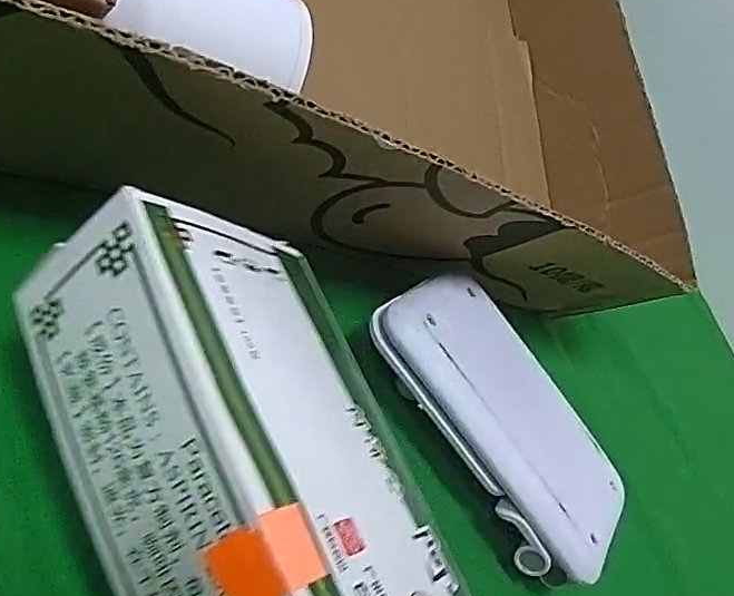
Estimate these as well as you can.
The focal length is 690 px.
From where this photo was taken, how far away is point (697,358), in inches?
20.8in, roughly.
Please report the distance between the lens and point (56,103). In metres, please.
0.142m from the camera.
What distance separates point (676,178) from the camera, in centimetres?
Roughly 82.0cm.
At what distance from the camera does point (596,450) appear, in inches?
The camera is 9.8in from point (596,450).
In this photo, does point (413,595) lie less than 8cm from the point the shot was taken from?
No.
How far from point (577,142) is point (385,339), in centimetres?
It's about 22.8cm.
